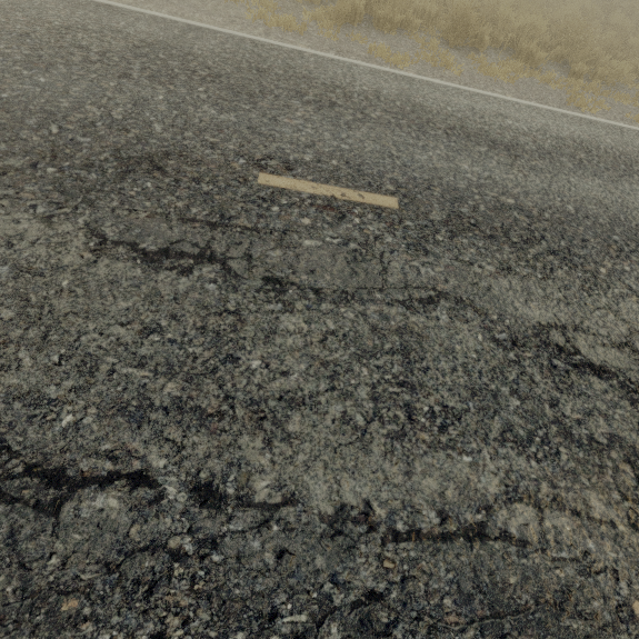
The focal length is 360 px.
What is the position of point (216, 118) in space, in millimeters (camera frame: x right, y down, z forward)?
(-1184, -2300, 3991)

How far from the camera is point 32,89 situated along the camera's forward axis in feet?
11.8

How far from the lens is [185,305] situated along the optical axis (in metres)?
2.68

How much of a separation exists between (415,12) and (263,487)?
33.9 ft

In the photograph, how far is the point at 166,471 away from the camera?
2121 millimetres

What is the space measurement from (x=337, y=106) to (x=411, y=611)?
529cm

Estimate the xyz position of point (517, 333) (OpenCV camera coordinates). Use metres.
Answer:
(1.77, 0.13, 3.24)

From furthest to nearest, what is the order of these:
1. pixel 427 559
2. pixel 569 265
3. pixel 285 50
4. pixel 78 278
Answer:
1. pixel 285 50
2. pixel 569 265
3. pixel 78 278
4. pixel 427 559

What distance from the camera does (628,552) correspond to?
98.6 inches

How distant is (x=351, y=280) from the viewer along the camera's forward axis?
10.3ft

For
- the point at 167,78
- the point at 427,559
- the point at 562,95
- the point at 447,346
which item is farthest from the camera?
the point at 562,95

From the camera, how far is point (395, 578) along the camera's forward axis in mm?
2130

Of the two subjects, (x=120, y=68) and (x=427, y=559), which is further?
(x=120, y=68)

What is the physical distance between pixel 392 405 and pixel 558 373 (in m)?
1.59

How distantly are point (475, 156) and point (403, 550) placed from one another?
468 cm

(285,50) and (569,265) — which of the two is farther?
(285,50)

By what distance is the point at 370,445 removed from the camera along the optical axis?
2468 millimetres

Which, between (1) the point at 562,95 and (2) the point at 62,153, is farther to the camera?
(1) the point at 562,95

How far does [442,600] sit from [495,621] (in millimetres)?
328

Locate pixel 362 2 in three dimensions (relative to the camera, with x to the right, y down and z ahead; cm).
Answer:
(86, -635, 704)

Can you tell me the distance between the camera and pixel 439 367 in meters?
2.89

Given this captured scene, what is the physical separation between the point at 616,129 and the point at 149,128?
7846 millimetres

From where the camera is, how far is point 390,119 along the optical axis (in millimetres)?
4860
